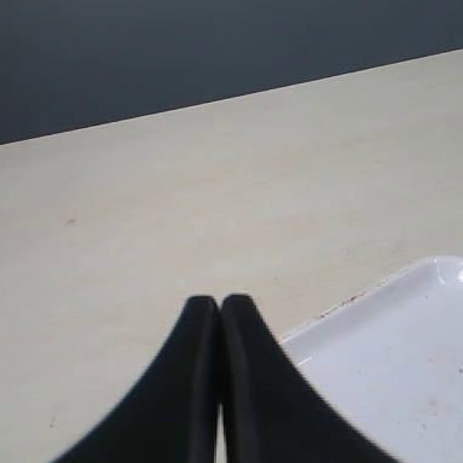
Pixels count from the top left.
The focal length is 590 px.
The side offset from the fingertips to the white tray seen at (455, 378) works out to 132 mm to the right.
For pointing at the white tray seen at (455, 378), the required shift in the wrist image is down.
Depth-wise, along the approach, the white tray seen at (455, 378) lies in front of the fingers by 171 mm.
